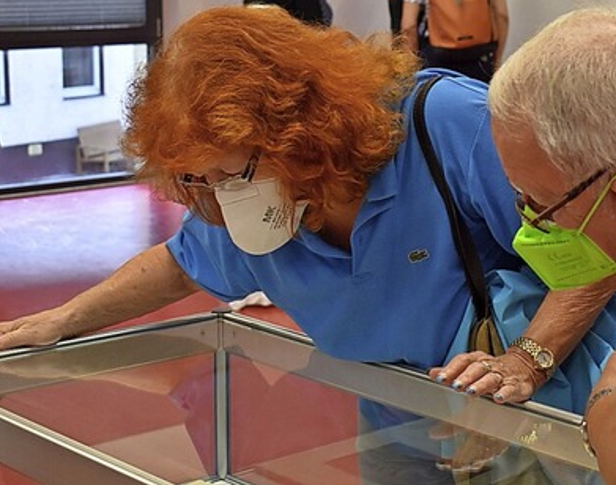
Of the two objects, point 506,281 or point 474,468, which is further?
point 506,281

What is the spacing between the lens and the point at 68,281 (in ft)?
22.4

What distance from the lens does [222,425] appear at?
2.19 metres

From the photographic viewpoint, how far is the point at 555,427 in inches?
68.3

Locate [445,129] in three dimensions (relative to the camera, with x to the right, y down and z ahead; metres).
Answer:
(0.20, -0.16, 2.07)

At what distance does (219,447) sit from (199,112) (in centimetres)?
49

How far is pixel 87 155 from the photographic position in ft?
32.4

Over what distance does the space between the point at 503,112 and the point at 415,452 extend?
67 cm

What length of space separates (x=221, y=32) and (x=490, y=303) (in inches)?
21.7

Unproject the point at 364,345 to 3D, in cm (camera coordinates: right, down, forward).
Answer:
(8, 15, 208)

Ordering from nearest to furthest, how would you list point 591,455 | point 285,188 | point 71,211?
point 591,455 < point 285,188 < point 71,211

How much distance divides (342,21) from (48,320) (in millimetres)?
7864

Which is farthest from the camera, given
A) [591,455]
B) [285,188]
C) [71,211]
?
[71,211]

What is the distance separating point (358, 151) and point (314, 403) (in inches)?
14.9

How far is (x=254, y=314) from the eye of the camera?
245 centimetres

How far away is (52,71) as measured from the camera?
31.9 ft

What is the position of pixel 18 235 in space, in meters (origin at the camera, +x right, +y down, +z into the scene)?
(-1.61, -0.04, 8.02)

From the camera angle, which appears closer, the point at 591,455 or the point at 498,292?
the point at 591,455

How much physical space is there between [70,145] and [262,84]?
8.08 meters

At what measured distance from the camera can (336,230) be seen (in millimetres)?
2140

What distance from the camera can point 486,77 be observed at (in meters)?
8.55

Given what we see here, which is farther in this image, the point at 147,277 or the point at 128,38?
the point at 128,38

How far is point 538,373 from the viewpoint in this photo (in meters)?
1.95
